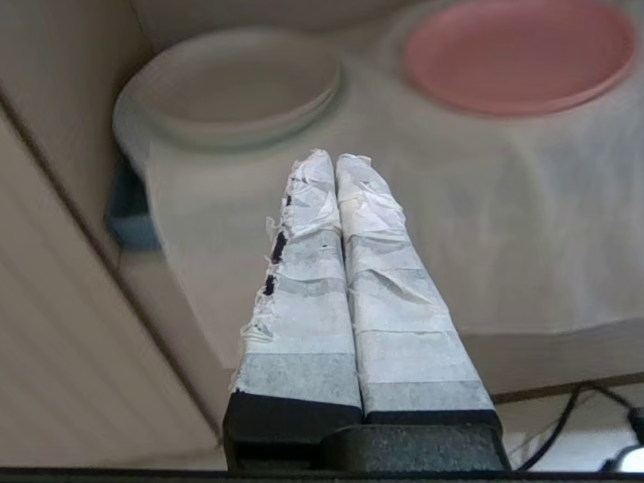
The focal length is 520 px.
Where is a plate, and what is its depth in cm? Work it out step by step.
Pixel: (518, 50)
Edge pixels: (403, 70), (635, 38)
Span in pixels = √((635 − 403)² + (70 − 38)²) = 234 px
Actual span ≈ 20.3 cm
Depth = focal length × actual span / span in pixels = 520 × 20.3 / 234 = 45.1 cm
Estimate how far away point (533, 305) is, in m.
0.49
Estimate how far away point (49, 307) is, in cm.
46.7
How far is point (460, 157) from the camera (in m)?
0.44
